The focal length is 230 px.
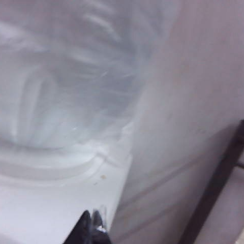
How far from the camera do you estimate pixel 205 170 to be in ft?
1.42

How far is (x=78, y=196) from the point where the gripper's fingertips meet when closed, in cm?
15.8

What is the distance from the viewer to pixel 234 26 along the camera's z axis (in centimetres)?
37.4

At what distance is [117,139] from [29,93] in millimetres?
126

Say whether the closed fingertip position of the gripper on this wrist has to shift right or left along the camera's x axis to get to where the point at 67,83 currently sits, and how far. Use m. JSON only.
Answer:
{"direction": "left", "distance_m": 0.032}

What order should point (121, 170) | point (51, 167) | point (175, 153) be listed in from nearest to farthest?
point (51, 167) < point (121, 170) < point (175, 153)

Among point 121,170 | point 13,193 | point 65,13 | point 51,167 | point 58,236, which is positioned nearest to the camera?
point 65,13

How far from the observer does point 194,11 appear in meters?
0.38

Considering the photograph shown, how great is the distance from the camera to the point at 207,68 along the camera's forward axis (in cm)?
39.6

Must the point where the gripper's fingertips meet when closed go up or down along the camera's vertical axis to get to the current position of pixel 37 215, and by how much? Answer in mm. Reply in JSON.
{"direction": "down", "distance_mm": 45}

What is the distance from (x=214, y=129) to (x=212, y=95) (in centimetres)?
5.9

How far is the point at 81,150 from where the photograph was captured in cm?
29.8

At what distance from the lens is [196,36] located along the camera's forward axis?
0.39m

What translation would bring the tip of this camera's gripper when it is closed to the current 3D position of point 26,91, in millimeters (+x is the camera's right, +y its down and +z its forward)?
(-64, -61, 89)

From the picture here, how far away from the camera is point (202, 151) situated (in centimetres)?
42.7

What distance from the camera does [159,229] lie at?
0.47 m

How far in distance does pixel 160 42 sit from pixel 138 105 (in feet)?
0.67

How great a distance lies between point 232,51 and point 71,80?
0.30 m

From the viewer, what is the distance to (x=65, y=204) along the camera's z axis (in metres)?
0.23

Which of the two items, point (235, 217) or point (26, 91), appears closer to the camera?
point (26, 91)

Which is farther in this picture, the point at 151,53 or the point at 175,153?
the point at 175,153

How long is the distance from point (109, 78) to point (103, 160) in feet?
0.55

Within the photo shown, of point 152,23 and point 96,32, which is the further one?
point 152,23

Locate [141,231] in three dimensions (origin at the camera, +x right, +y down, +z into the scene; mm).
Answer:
(40, 226, 482)

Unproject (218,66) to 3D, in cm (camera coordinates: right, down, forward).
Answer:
(16.0, -9.1, 39.2)

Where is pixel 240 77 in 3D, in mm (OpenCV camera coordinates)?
(194, -73, 390)
